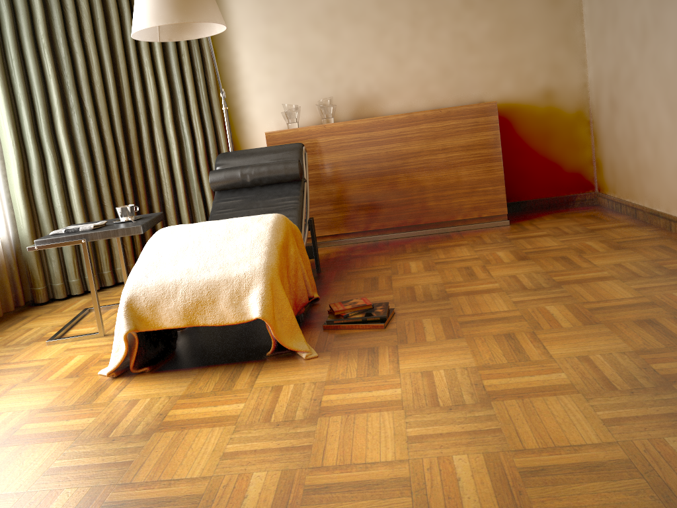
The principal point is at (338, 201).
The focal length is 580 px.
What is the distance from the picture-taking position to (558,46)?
176 inches

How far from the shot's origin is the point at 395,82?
180 inches

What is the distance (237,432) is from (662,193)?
9.69 feet

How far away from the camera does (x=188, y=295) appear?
224cm

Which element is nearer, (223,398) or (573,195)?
(223,398)

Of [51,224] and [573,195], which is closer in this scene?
[51,224]

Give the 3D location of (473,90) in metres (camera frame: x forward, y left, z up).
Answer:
(4.54, -1.05, 0.86)

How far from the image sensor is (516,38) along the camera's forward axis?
4.47 meters

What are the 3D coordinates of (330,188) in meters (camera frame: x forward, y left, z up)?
(4.28, 0.06, 0.09)

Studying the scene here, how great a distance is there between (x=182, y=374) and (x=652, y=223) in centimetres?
300

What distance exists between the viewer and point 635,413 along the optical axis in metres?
1.57

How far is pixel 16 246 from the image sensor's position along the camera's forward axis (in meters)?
3.64

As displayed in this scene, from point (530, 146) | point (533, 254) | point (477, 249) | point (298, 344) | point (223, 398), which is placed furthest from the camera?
point (530, 146)

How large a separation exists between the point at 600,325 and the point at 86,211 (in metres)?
3.16

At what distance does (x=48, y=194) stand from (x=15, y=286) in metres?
0.60

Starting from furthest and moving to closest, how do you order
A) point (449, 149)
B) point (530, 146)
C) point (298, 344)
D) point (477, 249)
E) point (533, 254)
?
point (530, 146), point (449, 149), point (477, 249), point (533, 254), point (298, 344)

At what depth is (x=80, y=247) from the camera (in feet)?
12.5

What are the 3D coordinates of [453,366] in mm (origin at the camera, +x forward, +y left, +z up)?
(2009, -397, -569)

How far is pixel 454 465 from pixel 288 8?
151 inches

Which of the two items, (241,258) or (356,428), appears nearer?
(356,428)

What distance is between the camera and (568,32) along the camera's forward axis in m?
4.44

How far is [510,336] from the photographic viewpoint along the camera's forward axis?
7.24 ft

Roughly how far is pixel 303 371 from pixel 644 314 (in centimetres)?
132
